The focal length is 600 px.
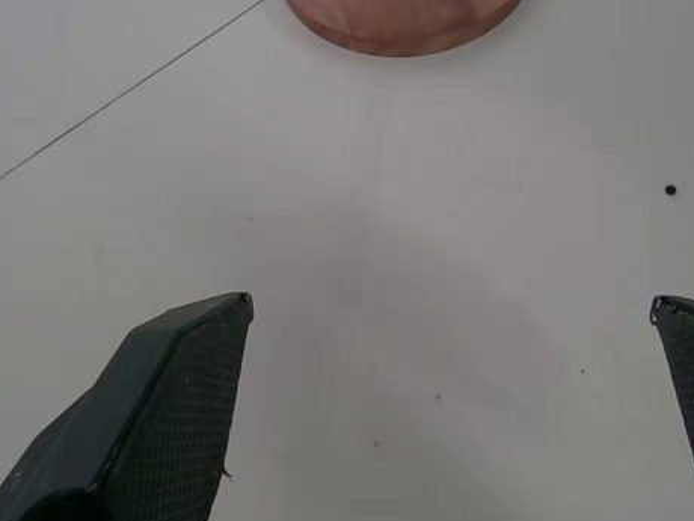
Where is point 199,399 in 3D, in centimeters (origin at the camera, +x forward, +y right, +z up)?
(8.0, -1.9, -1.8)

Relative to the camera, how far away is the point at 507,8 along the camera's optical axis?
303 millimetres

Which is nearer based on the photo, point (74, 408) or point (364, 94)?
point (74, 408)

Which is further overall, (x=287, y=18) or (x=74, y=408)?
(x=287, y=18)

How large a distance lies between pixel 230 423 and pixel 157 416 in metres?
0.024

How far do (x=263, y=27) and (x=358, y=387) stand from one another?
20.5 cm

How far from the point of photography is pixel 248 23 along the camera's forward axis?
1.072ft

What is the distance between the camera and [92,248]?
0.926 ft

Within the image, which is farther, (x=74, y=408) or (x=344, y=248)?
(x=344, y=248)

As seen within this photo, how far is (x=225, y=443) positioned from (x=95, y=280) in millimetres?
209

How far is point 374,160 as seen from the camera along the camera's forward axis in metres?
0.278

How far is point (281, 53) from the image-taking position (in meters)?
0.315

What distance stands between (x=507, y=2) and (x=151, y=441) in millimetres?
297

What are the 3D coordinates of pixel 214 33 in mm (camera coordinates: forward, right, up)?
(328, -70, 121)

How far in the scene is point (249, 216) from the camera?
0.897 ft

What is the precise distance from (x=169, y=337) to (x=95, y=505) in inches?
0.89

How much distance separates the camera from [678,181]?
0.812 feet

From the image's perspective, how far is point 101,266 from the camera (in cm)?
27.7

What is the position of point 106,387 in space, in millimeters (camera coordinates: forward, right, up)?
(69, -27, -14)

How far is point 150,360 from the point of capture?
2.85 inches

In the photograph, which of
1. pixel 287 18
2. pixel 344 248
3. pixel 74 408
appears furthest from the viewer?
pixel 287 18

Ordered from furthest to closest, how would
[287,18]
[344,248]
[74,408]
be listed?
[287,18] > [344,248] > [74,408]
